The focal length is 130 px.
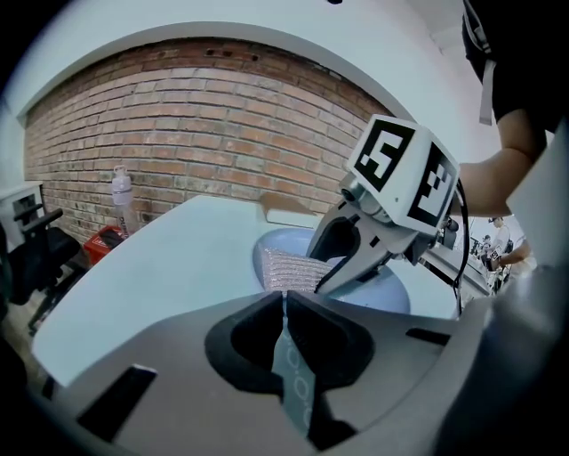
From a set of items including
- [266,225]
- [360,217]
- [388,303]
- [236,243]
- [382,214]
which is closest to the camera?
[382,214]

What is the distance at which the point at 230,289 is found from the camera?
14.7 cm

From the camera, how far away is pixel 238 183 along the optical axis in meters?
0.526

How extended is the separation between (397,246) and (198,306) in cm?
19.3

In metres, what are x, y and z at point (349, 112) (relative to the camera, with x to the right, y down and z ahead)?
(0.328, -0.561, 0.509)

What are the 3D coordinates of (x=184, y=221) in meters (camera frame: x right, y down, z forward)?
(-0.227, -0.010, 0.266)

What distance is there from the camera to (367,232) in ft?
0.395

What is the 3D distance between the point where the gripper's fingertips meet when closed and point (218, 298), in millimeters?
88

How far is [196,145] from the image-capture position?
1.390 feet

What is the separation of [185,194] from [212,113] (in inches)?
13.54

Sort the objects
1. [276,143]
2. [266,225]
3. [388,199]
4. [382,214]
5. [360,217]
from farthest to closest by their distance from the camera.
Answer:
[276,143]
[266,225]
[360,217]
[382,214]
[388,199]

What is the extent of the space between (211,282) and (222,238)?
4.58 inches

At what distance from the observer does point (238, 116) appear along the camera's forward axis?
424 millimetres

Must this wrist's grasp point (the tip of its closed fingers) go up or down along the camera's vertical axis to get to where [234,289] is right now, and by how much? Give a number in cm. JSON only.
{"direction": "down", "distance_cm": 2.5}

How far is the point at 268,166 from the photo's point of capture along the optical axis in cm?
53.0

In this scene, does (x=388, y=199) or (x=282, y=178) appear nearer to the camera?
(x=388, y=199)

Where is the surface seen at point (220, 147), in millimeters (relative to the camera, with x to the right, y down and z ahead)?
(-246, -306, 454)

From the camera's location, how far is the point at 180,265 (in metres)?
0.152

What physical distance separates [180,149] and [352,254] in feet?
2.119

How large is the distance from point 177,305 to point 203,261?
0.257ft

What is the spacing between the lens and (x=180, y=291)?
119 mm

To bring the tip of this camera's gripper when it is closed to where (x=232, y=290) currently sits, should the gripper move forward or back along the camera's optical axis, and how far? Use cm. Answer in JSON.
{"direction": "forward", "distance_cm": 3.6}

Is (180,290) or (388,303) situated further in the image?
(388,303)

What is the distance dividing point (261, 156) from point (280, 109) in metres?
0.214

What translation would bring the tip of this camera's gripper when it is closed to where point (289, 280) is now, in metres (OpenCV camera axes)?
(-0.002, 0.004, 0.023)

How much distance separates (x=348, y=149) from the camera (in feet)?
1.919

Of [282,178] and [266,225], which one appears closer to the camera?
[266,225]
